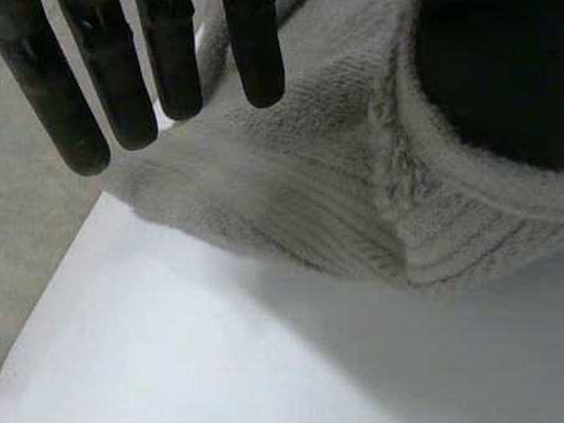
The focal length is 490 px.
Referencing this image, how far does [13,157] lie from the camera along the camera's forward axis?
520 mm

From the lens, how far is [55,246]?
0.558m

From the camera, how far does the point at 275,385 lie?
0.229 metres

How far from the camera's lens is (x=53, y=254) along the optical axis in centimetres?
55.8

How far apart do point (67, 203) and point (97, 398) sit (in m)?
0.276

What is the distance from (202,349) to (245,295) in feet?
0.141

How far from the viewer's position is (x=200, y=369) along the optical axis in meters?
0.281

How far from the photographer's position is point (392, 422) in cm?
17.5

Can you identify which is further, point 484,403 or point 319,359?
point 319,359

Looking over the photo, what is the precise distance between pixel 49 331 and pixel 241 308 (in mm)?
305

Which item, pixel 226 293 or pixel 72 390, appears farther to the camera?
pixel 72 390

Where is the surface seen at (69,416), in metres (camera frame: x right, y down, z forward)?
(-0.165, 0.160, 0.368)

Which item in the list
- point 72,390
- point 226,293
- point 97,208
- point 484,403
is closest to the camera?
point 484,403

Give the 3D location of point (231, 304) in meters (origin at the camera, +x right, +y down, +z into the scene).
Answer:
(-0.030, 0.055, 0.289)

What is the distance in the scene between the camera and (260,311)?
0.265 m

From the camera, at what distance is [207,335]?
11.55 inches

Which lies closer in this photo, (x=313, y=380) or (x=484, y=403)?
(x=484, y=403)

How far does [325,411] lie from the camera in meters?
0.198

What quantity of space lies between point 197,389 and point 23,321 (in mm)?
381

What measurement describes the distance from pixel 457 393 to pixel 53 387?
372 mm

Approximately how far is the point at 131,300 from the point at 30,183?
9.37 inches

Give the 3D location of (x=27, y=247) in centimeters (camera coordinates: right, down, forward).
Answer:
(-29.2, 4.2, 54.4)

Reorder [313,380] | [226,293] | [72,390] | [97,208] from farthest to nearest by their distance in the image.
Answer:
[97,208] > [72,390] > [226,293] > [313,380]
